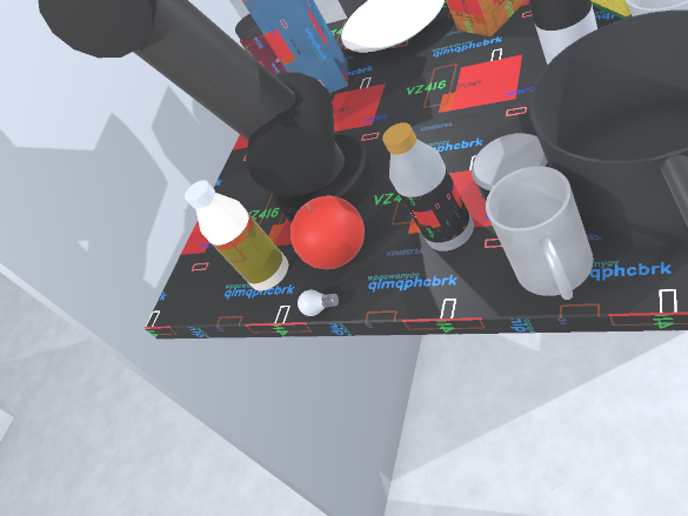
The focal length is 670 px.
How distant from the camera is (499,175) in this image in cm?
70.6

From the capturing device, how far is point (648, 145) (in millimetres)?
680

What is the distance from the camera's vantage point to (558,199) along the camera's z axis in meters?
0.62

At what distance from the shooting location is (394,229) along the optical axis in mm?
779

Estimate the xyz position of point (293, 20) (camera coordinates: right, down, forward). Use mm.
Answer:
(-71, -332, 931)

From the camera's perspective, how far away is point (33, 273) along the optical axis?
838mm

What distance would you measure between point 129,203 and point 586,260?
64.4 centimetres

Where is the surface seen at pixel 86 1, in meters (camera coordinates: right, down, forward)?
(-0.239, -0.238, 0.624)

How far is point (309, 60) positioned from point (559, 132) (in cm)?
42.6

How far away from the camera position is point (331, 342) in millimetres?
1419

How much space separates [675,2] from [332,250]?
488 mm

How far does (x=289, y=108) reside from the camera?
2.500 feet

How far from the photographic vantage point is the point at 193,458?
1.93 m
